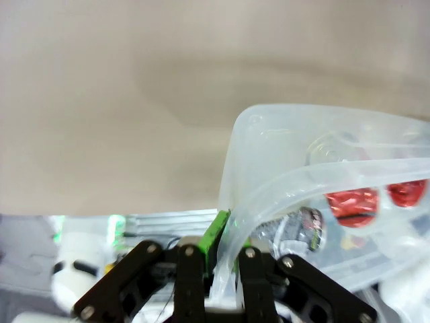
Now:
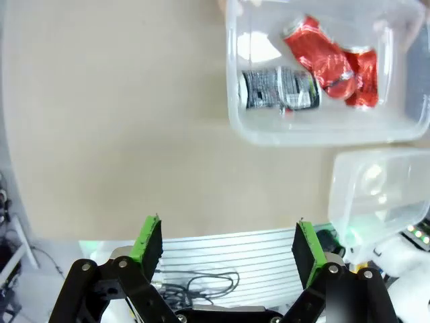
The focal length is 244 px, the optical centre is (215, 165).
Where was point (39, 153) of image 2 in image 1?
out of view
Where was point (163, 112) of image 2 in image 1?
[133, 48]
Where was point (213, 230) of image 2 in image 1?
[201, 204]
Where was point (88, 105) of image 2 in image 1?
[26, 45]
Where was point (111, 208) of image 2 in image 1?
[68, 180]
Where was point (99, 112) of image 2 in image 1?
[41, 54]
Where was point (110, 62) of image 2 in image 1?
out of view
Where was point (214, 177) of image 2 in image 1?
[205, 141]
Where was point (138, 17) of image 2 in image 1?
out of view
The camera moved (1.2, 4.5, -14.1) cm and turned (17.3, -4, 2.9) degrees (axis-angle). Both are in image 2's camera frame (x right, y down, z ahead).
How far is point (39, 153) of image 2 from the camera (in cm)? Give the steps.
In image 1: out of view, so can't triangulate
Estimated depth ≈ 40.3 cm
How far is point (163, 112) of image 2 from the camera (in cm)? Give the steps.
In image 1: (133, 48)
Lens distortion: too large to triangulate
Estimated depth ≈ 41.6 cm
